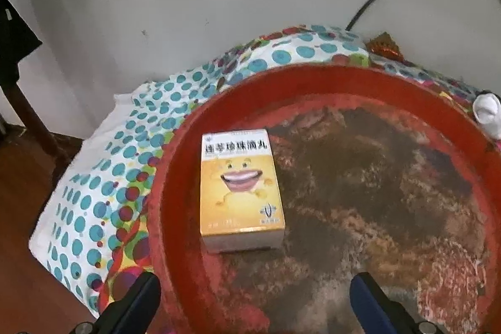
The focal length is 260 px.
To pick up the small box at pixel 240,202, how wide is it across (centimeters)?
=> 5.0 cm.
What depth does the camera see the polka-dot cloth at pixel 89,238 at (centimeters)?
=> 31.3 cm.
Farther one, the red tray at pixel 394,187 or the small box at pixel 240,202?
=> The red tray.
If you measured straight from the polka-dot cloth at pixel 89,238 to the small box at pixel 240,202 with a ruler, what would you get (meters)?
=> 0.280 m.
